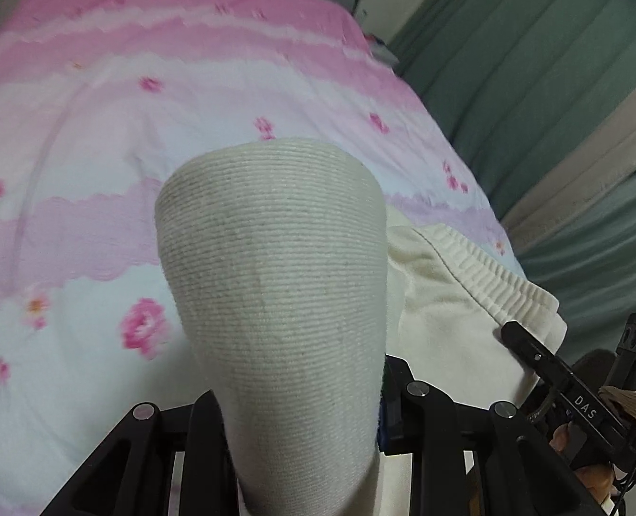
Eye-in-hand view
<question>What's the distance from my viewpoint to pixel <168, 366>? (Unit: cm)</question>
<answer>About 29.6 centimeters.</answer>
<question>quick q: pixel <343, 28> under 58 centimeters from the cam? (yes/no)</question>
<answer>No.</answer>
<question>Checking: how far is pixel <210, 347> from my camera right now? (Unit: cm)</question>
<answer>About 5.3 centimeters.</answer>
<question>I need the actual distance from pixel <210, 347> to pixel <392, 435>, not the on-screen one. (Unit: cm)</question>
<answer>About 5.2 centimeters.</answer>
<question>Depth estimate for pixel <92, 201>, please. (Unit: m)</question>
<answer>About 0.320 meters.</answer>
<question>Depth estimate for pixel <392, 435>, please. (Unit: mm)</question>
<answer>About 66 millimeters.</answer>
